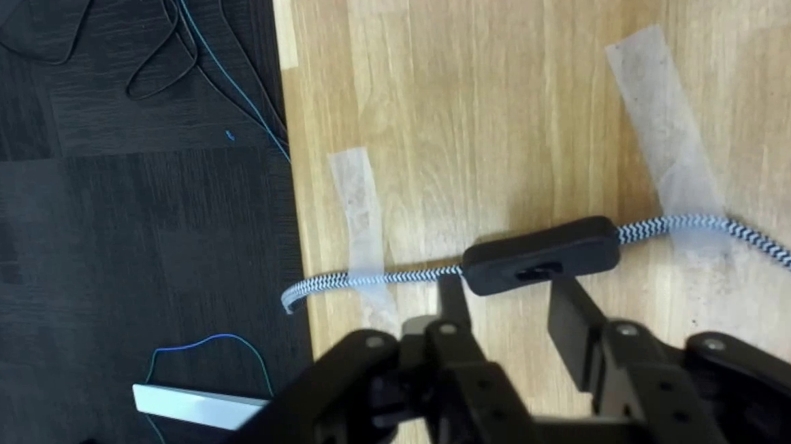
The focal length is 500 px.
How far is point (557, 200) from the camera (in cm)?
19.5
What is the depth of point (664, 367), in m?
0.10
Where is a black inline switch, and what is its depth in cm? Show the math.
Location: (572, 250)
Opposite edges: (463, 271), (618, 239)
Apparent span = √((618 − 463)² + (271 − 239)²) = 158 px
Real span ≈ 5.6 cm
Depth = focal length × real span / apparent span = 500 × 5.6 / 158 = 17.7 cm
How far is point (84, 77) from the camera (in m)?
1.14
